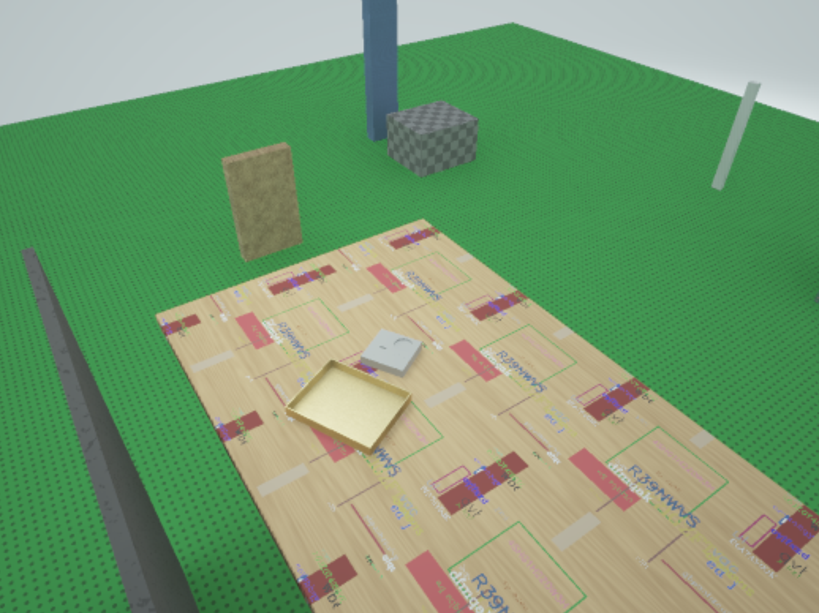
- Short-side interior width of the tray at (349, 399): 137 millimetres
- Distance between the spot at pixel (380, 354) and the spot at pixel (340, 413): 148 millimetres
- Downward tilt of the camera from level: 40 degrees
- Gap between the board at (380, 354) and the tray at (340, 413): 35 millimetres
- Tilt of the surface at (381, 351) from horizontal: 0 degrees
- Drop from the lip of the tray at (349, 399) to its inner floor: 21 millimetres
